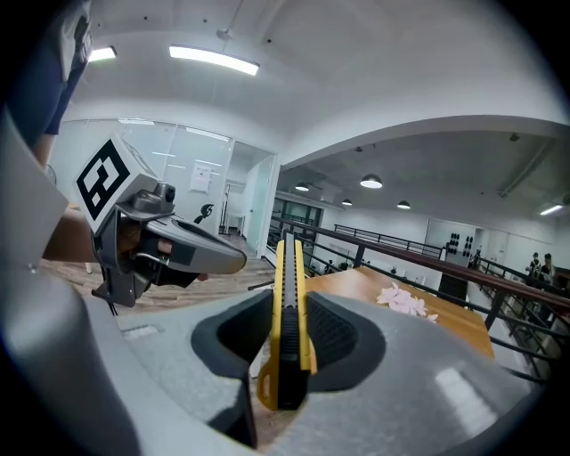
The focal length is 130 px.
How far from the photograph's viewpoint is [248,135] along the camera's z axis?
247.2cm

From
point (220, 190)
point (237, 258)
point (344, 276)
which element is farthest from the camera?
point (220, 190)

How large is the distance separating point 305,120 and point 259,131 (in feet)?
3.353

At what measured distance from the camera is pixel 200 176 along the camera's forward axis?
2.197m

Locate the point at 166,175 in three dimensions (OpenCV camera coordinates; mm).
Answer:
(-2172, -887, 1878)

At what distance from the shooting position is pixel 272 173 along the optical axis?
2.910 m

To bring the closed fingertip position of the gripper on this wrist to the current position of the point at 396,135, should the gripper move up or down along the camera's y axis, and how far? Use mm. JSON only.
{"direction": "up", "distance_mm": 1034}

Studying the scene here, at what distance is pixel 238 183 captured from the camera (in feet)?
16.341

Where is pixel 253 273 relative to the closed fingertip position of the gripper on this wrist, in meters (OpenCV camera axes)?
(-0.594, 0.840, 2.203)

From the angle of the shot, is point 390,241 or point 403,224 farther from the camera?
point 390,241

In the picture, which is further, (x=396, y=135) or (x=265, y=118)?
(x=265, y=118)

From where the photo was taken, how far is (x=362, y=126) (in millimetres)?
1285

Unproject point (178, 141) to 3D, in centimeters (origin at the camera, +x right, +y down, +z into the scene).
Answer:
(-201.7, -156.2, 185.8)

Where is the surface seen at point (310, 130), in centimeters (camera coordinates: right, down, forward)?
(45.1, -178.8, 221.9)

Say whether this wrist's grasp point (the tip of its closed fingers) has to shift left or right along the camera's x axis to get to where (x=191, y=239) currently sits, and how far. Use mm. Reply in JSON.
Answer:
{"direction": "left", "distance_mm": 83}

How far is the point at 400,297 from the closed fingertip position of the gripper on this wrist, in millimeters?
463

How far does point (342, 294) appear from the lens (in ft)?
2.020

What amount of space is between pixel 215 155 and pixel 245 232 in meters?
2.796

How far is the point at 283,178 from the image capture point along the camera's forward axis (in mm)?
5871

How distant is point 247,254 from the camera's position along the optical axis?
3.219 metres

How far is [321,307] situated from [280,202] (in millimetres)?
6319

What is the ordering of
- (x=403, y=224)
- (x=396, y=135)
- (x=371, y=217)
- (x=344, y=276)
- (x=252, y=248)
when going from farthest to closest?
(x=371, y=217) → (x=403, y=224) → (x=252, y=248) → (x=396, y=135) → (x=344, y=276)

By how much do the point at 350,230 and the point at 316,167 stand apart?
377.2 cm

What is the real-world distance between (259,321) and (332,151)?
2301 millimetres

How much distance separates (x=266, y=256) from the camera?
3.047 m

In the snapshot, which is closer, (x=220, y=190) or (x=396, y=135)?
(x=396, y=135)

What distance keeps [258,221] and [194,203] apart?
1.476m
